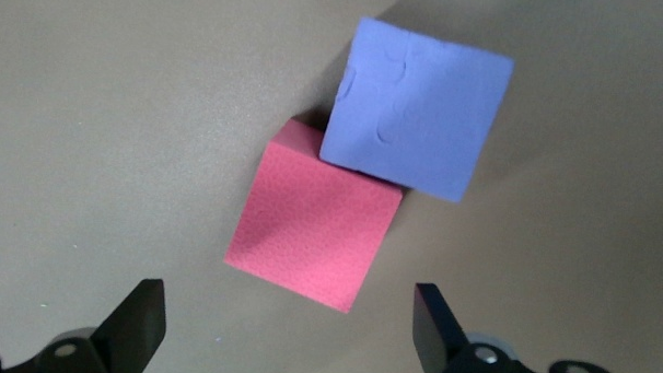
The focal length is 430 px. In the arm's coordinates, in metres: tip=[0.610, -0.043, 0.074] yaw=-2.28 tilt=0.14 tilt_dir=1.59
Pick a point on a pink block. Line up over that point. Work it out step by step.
Pink block: pixel (316, 219)
Going straight down, the gripper lands at: (297, 278)
Gap right in the image: about 0.008 m
Gap up in the image: about 0.027 m
Image right, in the arm's axes = (cos(yaw), sin(yaw)) = (cos(-2.28), sin(-2.28)) = (-0.651, -0.759)
Image up, in the arm's axes = (-sin(yaw), cos(yaw)) = (0.759, -0.651)
Move = gap right * image right + gap up * image up = 0.008 * (-0.651, -0.759) + 0.027 * (0.759, -0.651) = (0.015, -0.024) m
Target = tip + move = (0.610, -0.043) + (0.015, -0.024) = (0.625, -0.067) m
Length of the move = sqrt(0.015^2 + (-0.024)^2) = 0.028 m
Lined up before moving (within 0.02 m)? 0.028 >= 0.02, so no
